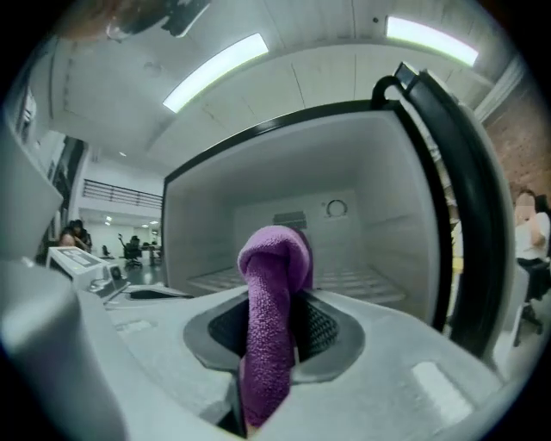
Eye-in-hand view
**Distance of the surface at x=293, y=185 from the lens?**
26.4 centimetres

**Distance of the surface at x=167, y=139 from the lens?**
162.8 centimetres

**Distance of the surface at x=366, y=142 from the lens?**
12.6 centimetres

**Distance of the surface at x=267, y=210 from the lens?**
35.6 centimetres

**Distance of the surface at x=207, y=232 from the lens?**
29.6 centimetres

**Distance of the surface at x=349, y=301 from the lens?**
6.5 centimetres

